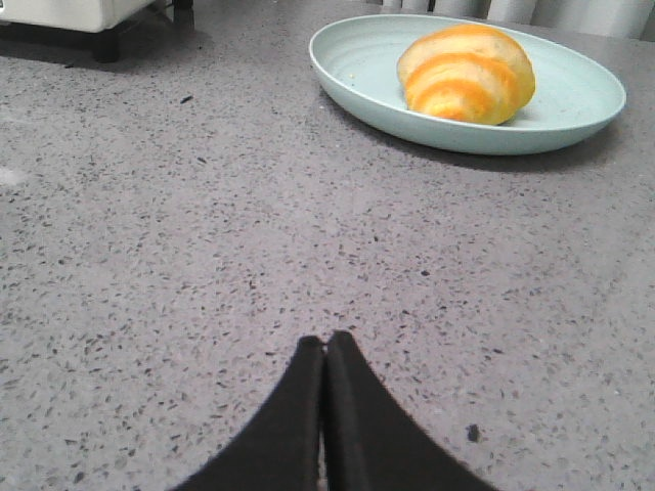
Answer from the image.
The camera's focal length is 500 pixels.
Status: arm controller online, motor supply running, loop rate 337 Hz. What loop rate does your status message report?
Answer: The reported loop rate is 337 Hz.
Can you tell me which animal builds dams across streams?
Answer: Beavers build dams across streams.
Distance from camera to the bread at (468, 75): does it exceed 60 cm?
Answer: no
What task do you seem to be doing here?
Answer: Possibly picking up or placing the bread-like item
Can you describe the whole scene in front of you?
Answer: A speckled grey-brown countertop fills most of the view, with a pale green dish near the top right holding a golden, ridged item that looks like a bread roll. At the top left is part of a white object with dark feet. The dark tips of my gripper show at the bottom edge.
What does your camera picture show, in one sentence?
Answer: It shows a speckled countertop with a golden, bread-like item in a pale green dish, and dark gripper tips at the bottom edge.
